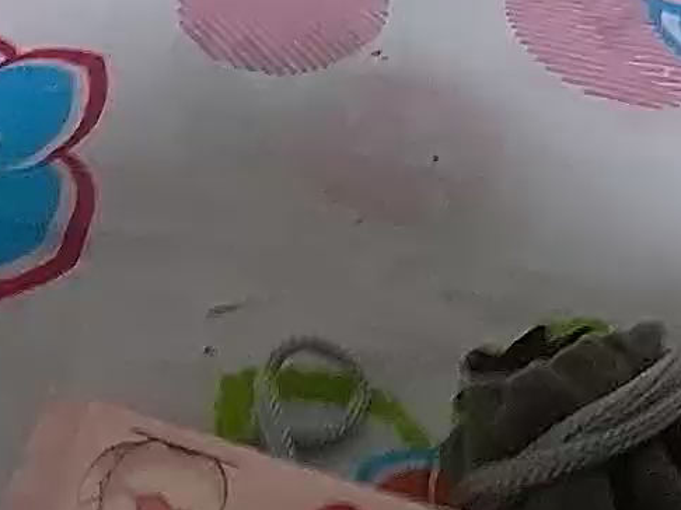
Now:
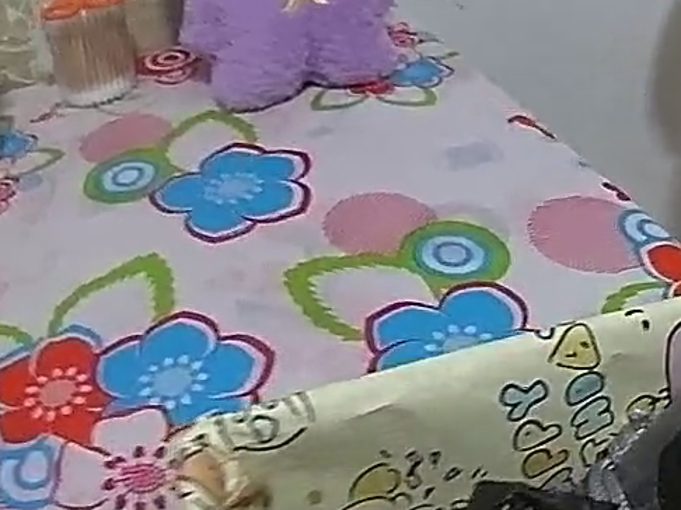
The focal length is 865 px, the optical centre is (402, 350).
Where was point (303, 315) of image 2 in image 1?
out of view
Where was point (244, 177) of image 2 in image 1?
out of view
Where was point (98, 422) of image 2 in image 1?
out of view
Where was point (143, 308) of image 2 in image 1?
out of view
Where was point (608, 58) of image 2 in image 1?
out of view
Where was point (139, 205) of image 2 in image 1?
out of view
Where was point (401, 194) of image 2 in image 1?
out of view
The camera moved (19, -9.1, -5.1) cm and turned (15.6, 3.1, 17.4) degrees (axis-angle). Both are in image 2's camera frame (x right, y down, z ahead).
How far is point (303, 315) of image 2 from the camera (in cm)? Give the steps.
Match in image 1: out of view, so can't triangulate
Depth by eye ≈ 35.5 cm
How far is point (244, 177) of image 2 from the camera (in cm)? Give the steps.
Match in image 1: out of view, so can't triangulate
Depth by eye ≈ 44.3 cm
